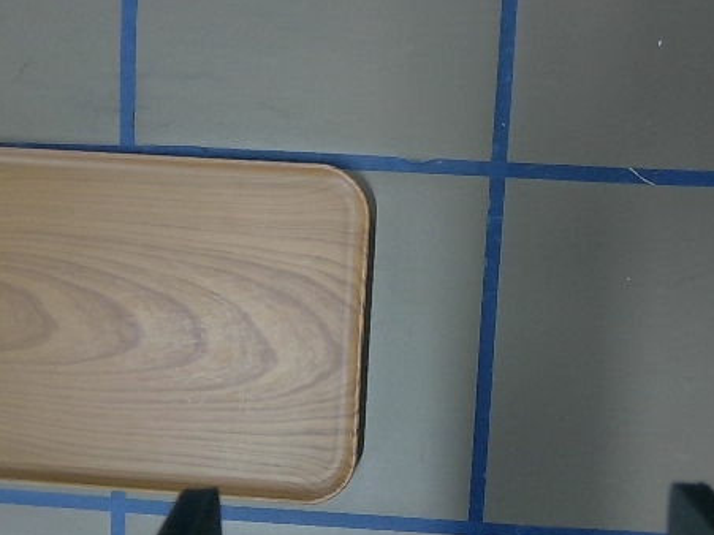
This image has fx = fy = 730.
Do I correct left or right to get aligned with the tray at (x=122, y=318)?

left

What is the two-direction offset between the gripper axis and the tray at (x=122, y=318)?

7.5 inches to the left and 1.3 inches down

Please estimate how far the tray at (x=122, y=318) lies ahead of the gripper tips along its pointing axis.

13.0 inches

